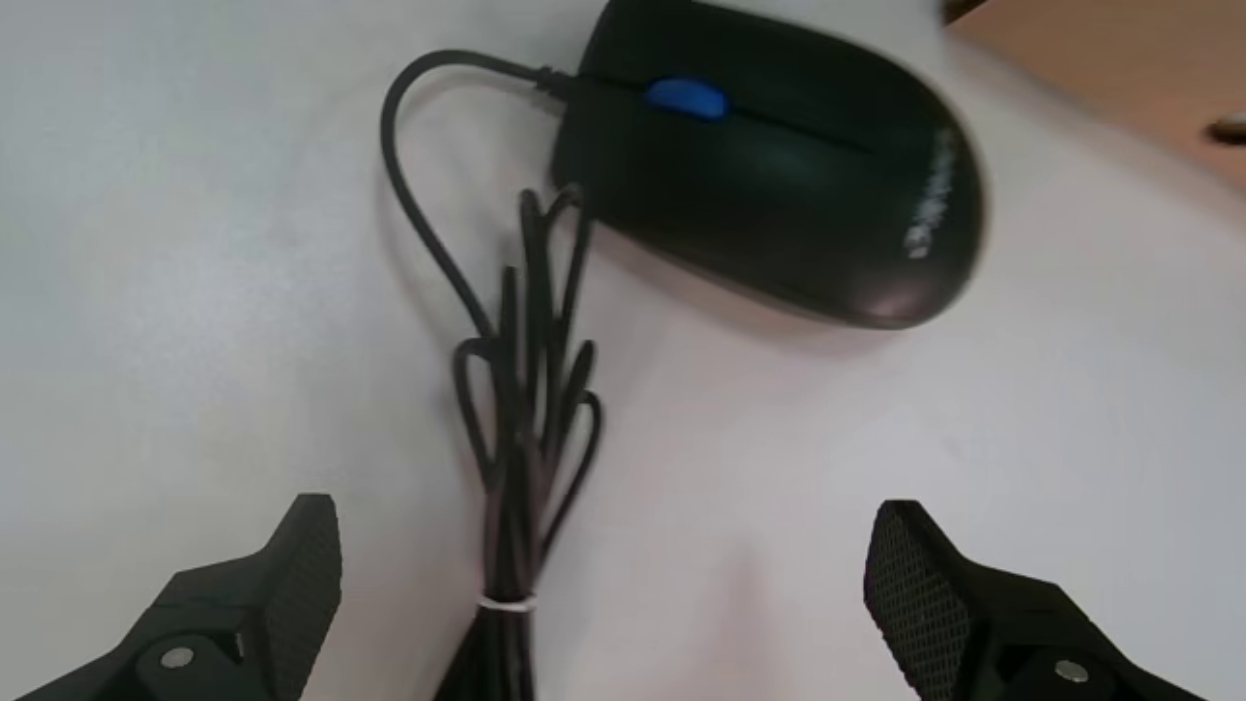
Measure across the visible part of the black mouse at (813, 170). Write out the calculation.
Real span ≈ 9.9 cm
Edge pixels: (577, 76), (983, 238)
Span in the image = √((983 - 577)² + (238 - 76)²) = 437 px
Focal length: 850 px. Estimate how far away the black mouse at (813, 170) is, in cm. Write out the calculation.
Depth = focal length · real span / span in the image = 850 · 9.9 / 437 = 19.3 cm
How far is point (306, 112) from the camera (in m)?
0.190
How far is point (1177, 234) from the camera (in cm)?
24.9
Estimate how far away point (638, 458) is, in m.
0.209
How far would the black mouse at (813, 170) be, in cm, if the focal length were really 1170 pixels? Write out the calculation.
Depth = focal length · real span / span in the image = 1170 · 9.9 / 437 = 26.5 cm
